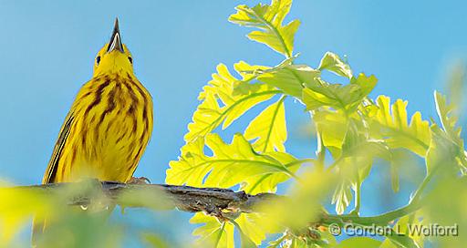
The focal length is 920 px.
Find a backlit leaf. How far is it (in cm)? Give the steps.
Location: (222, 163)
Edge pixels: (167, 170), (290, 161)
Apparent span = √((290 - 167)² + (170 - 161)²) = 123 px
Actual span ≈ 6.4 cm
Distance = focal length · actual span / apparent span = 920 · 6.4 / 123 = 47.9 cm
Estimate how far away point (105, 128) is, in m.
0.66
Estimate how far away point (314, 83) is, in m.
0.45
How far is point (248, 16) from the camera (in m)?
0.52
